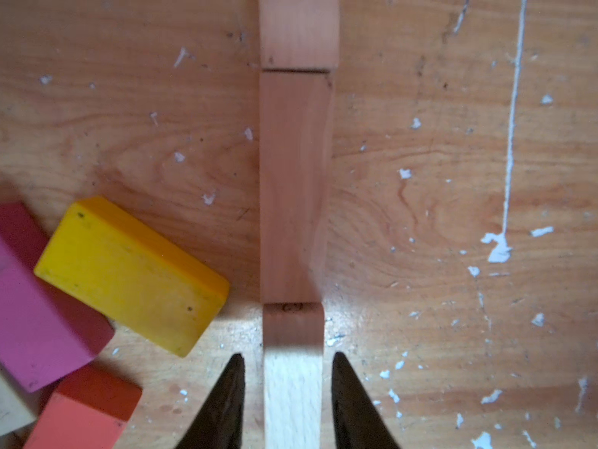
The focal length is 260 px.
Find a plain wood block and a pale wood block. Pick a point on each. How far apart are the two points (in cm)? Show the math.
Plain wood block: at (297, 96), depth ≈ 8.3 cm
Pale wood block: at (300, 24), depth ≈ 7.9 cm
Gap in the image plane ≈ 1.9 cm
Depth gap = 8.3 - 7.9 = 0.4 cm
Distance = sqrt(gap in the image plane^2 + depth gap^2) = sqrt(1.9^2 + 0.4^2) = 1.9 cm
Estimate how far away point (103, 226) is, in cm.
8.6
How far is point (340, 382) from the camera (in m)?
0.079
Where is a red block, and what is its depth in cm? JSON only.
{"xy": [84, 418], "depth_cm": 10.0}
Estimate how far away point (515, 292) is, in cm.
12.0
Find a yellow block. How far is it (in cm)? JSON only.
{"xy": [106, 259], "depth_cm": 8.8}
